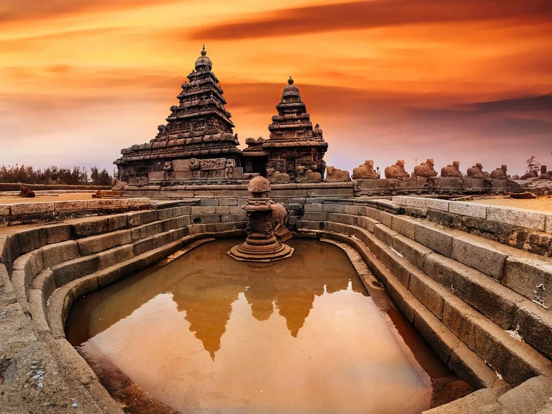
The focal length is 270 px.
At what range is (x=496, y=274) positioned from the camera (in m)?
2.58

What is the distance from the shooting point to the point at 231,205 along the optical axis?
8.94 m

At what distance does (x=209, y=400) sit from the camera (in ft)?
7.28

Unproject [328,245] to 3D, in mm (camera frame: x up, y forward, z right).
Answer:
(-1061, 7606, 1427)

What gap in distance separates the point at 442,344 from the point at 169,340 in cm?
283

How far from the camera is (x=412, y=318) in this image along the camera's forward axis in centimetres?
334

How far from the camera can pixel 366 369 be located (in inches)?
104

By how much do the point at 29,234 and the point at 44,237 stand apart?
284 mm

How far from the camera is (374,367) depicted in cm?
267

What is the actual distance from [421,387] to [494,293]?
102cm

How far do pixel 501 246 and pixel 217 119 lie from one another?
57.6ft

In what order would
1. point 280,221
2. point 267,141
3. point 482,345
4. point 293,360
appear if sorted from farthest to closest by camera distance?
1. point 267,141
2. point 280,221
3. point 293,360
4. point 482,345

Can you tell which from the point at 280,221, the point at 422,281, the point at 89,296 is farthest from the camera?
the point at 280,221

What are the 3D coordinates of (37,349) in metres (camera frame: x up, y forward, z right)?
(-0.76, 1.41, -1.27)

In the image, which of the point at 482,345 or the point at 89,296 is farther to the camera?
the point at 89,296

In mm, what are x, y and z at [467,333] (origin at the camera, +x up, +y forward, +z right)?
(-1117, 2489, 1698)

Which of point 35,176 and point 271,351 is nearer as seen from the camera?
point 271,351

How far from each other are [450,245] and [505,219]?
1.93ft

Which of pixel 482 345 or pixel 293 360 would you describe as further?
pixel 293 360

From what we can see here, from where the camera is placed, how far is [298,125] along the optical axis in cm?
1751

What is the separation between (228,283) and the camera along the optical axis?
4867mm

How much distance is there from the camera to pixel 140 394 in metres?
2.21

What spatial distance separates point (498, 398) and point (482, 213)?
7.35 feet
